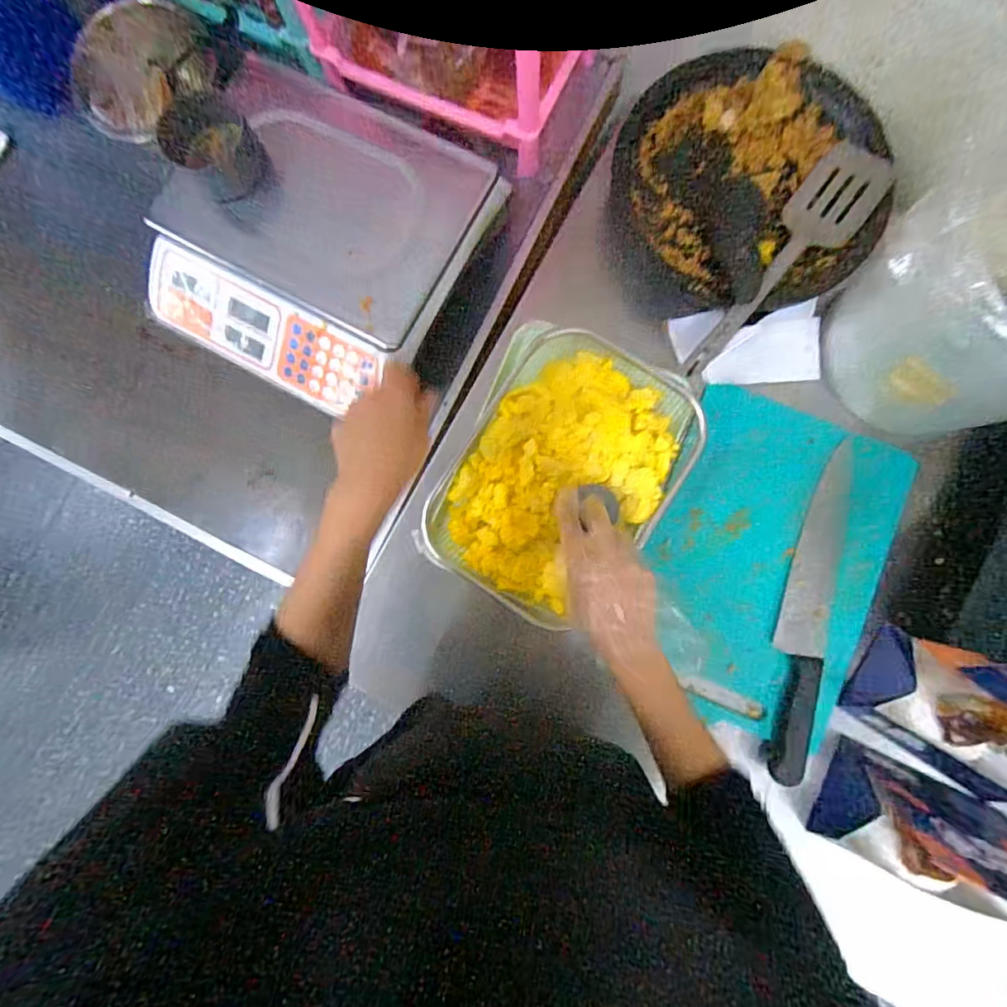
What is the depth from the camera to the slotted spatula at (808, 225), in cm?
55.4
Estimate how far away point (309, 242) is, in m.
0.551
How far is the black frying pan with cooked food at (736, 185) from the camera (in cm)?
59.4
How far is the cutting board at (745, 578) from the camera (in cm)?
57.8
